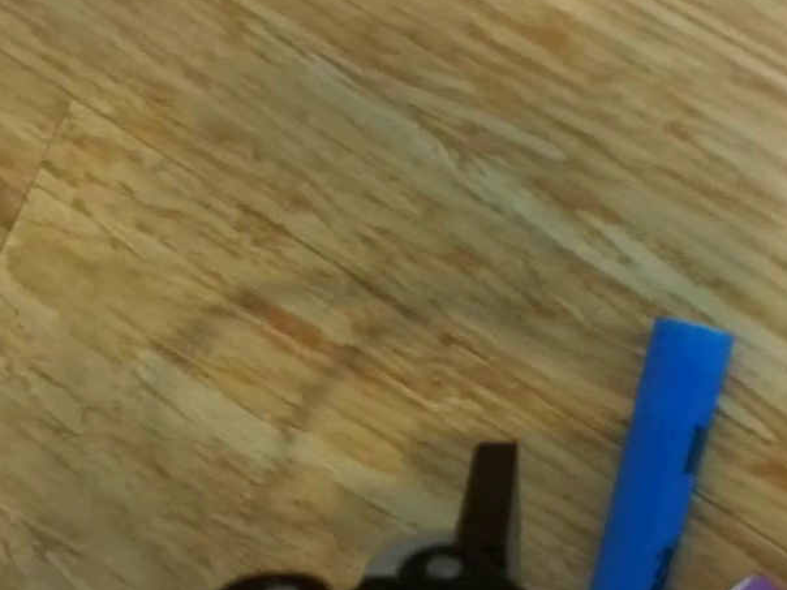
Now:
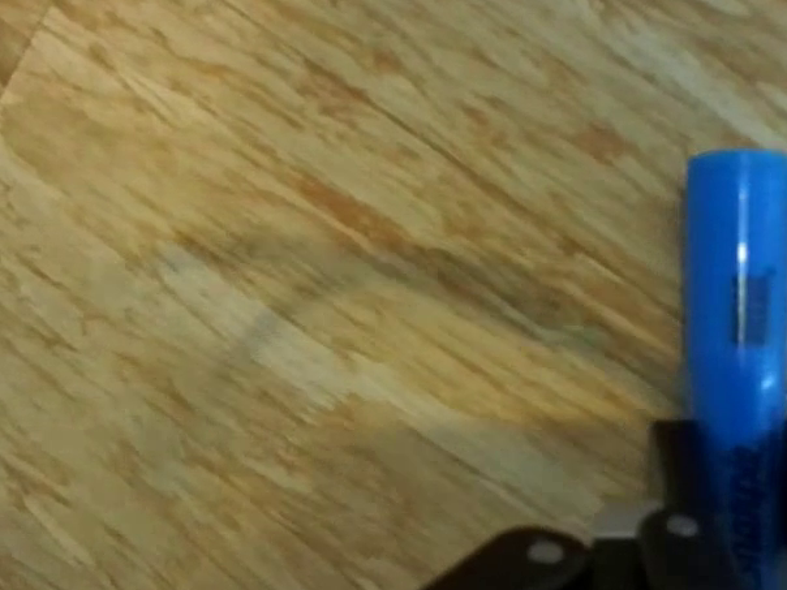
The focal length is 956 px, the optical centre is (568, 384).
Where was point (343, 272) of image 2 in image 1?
[279, 367]
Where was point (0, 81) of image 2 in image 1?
[5, 228]
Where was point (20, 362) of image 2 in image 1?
[35, 447]
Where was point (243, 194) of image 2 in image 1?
[198, 308]
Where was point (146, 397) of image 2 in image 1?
[135, 470]
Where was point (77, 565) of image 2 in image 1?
out of view
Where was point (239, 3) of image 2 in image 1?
[185, 160]
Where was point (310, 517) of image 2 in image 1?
[266, 557]
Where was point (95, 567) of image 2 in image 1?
out of view
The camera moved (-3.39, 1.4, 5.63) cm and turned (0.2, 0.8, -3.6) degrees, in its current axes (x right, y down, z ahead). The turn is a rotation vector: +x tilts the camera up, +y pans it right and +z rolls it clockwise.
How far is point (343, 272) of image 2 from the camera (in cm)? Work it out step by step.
Match in image 1: (279, 367)
Lens distortion: small
Corrected for the turn = (279, 367) rotated by (-0.2, -0.8, 3.6) degrees = (266, 352)
Parallax in y = 352 − 272 = 80 px
Pixels from centre = 352 − 384 = -32 px
Depth = (focal length × move down − pixels from centre × move ahead) / parallax = (956 × 1.4 − (-32) × 5.63) / 80 = (1338.4 − (-180.16)) / 80 = 1518.56 / 80 = 19.0 cm
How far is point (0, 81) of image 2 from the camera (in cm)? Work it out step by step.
Match in image 1: (5, 228)
Lens distortion: small
Corrected for the turn = (5, 228) rotated by (-0.2, -0.8, 3.6) degrees = (-2, 194)
Parallax in y = 194 − 81 = 113 px
Pixels from centre = 194 − 384 = -190 px
Depth = (focal length × move down − pixels from centre × move ahead) / parallax = (956 × 1.4 − (-190) × 5.63) / 113 = (1338.4 − (-1069.7)) / 113 = 2408.1 / 113 = 21.3 cm
